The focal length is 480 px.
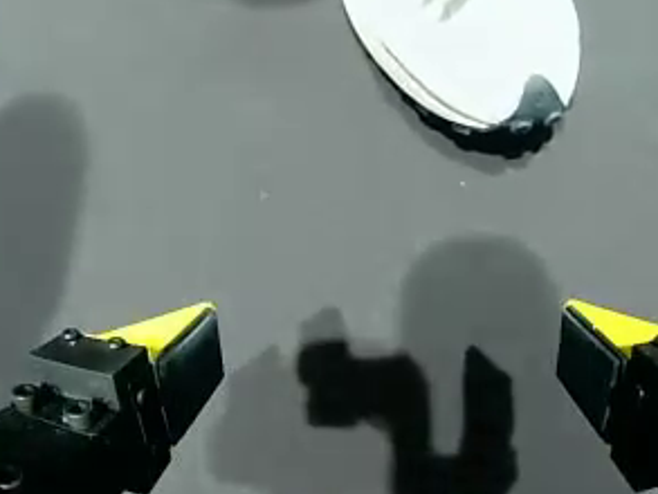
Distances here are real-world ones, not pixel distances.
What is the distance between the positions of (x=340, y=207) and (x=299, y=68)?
84 mm

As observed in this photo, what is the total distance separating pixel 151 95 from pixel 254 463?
0.210 metres

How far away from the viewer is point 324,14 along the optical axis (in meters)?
0.256

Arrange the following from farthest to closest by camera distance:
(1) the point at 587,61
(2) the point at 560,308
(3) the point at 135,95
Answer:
(3) the point at 135,95 → (1) the point at 587,61 → (2) the point at 560,308

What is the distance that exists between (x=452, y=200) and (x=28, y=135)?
0.273m

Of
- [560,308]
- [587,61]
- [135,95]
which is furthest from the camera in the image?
[135,95]

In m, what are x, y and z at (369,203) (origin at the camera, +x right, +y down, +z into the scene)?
(0.019, -0.021, 0.229)

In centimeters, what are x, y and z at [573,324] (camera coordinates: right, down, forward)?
(5.5, 2.0, 10.0)

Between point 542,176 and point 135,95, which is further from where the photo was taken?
point 135,95

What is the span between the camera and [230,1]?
0.883ft

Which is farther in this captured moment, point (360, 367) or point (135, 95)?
point (135, 95)

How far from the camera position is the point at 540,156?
8.68 inches

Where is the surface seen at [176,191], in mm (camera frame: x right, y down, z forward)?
(-82, -27, 245)

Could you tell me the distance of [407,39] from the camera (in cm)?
21.0

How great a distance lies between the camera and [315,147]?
239 mm

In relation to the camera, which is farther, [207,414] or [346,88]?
[346,88]

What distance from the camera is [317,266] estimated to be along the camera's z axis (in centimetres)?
22.6

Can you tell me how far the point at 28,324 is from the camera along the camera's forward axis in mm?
242

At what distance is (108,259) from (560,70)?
24.8 centimetres

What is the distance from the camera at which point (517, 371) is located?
20.2 cm

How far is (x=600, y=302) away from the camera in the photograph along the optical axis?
0.202 meters

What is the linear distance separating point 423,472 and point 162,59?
26.9cm

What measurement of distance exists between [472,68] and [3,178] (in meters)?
0.299
